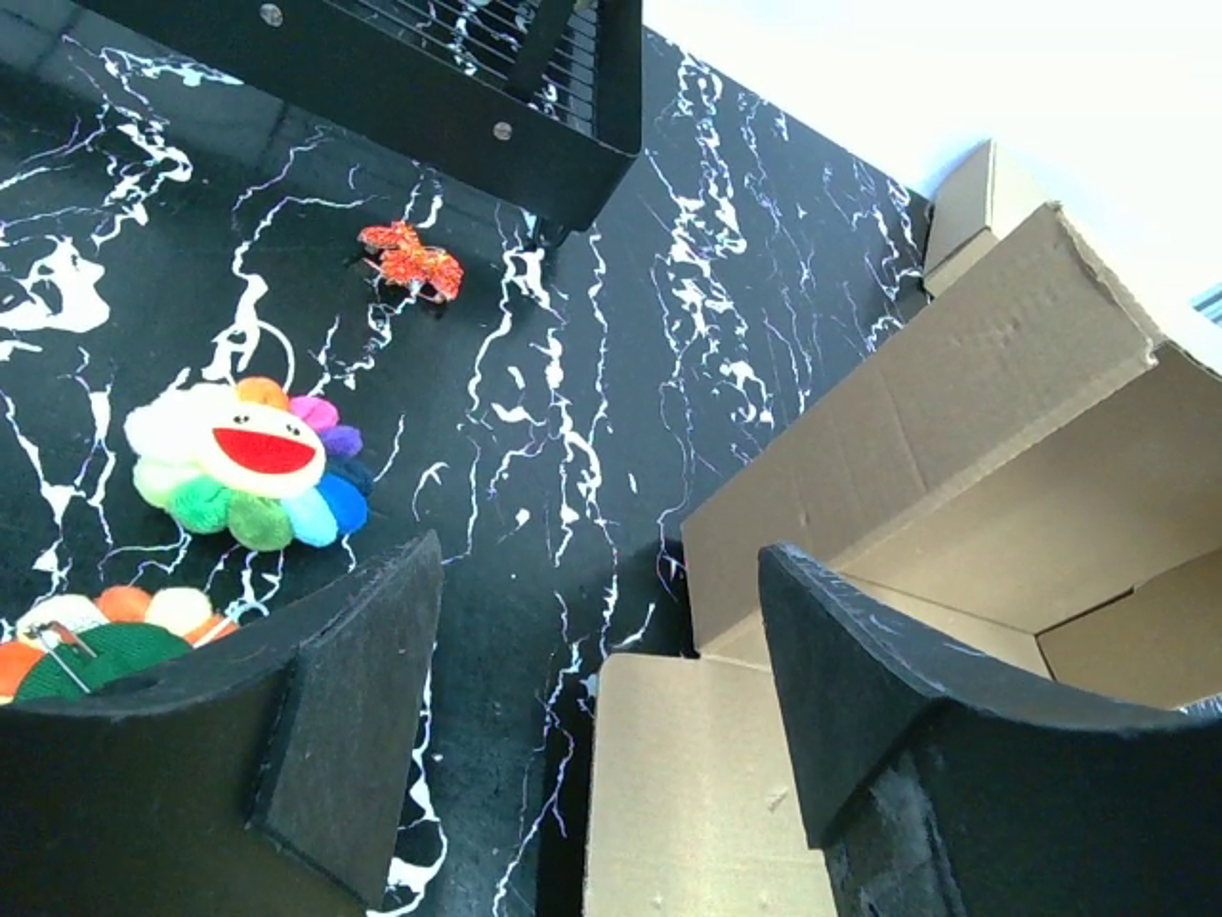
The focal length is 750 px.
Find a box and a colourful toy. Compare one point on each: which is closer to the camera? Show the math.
Box: pixel (986, 195), depth ≈ 57.7 cm
Colourful toy: pixel (249, 459), depth ≈ 22.6 cm
Comparison: 22.6 < 57.7
Closer: colourful toy
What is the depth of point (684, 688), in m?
0.278
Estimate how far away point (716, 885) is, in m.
0.247
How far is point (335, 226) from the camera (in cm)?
31.6
